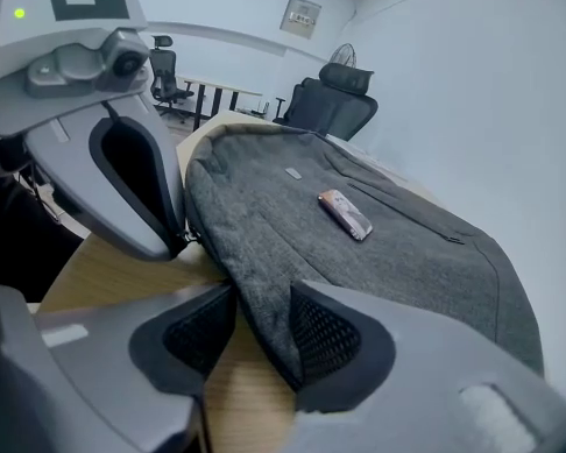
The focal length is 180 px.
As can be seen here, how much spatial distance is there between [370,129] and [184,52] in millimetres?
2676

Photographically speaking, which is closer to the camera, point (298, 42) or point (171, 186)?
point (171, 186)

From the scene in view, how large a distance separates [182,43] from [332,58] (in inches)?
85.10

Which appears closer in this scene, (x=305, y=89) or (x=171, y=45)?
(x=305, y=89)

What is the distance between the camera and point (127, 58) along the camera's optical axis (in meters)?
0.045

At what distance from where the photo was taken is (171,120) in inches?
73.68

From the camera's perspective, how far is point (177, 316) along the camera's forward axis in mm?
59

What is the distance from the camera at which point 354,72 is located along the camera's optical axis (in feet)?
2.272

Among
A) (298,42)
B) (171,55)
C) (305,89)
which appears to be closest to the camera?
(305,89)

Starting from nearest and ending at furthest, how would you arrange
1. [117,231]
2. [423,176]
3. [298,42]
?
1. [117,231]
2. [423,176]
3. [298,42]

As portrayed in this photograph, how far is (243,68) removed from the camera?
1.792 meters

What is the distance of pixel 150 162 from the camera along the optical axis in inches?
3.69

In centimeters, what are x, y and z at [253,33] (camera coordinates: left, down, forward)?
(31.5, -252.6, 144.9)

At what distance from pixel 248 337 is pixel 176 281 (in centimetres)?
6.9

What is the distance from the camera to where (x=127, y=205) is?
72mm

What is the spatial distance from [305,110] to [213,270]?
110.4 centimetres

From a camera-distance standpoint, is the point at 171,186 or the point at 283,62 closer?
the point at 171,186

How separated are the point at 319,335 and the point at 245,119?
56.9cm

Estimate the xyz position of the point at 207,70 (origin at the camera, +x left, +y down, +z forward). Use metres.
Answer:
(1.029, -2.191, 1.736)

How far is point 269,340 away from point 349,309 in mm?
51

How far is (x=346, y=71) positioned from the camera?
71.4cm

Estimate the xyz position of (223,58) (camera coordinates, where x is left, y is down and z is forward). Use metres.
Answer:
(0.781, -2.298, 1.657)

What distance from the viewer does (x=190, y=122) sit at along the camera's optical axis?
1980 mm
